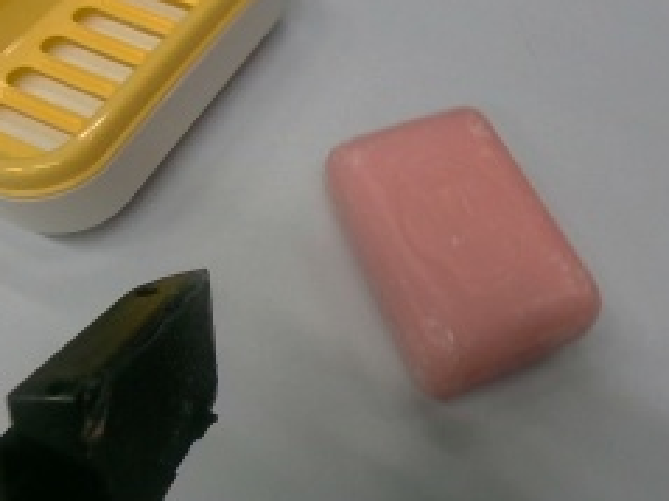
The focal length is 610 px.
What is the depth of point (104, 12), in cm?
22.4
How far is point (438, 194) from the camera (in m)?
0.17
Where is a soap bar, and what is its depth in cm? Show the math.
Location: (457, 250)
Edges: (400, 124), (522, 367)
Apparent size = √((522 − 400)² + (367 − 124)²) = 272 px
Real size ≈ 7.9 cm
Distance from the camera = focal length × real size ÷ apparent size = 610 × 7.9 ÷ 272 = 17.7 cm
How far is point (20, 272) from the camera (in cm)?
18.6
